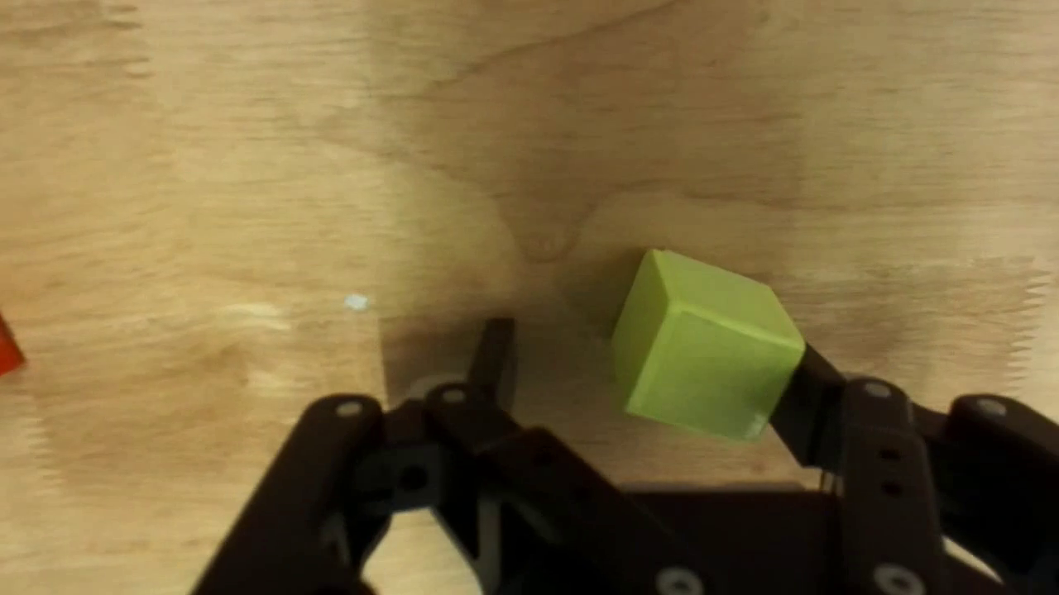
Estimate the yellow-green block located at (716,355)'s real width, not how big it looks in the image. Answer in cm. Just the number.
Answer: 4.2
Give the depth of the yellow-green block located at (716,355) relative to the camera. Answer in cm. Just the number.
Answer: 12.9
